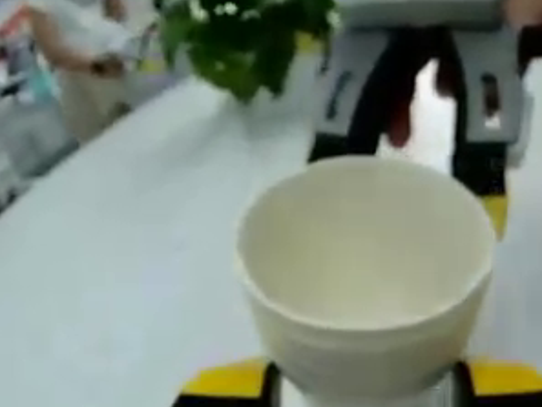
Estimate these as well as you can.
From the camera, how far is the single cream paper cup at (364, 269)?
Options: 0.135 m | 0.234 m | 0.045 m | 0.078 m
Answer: 0.135 m
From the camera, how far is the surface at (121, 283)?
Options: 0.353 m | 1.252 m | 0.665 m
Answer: 0.353 m
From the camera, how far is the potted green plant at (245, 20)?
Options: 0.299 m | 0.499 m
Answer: 0.499 m
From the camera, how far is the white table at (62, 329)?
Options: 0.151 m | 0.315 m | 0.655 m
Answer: 0.315 m
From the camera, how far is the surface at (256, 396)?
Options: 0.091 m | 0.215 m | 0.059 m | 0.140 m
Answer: 0.091 m
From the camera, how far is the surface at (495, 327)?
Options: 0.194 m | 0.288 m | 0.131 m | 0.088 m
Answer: 0.194 m
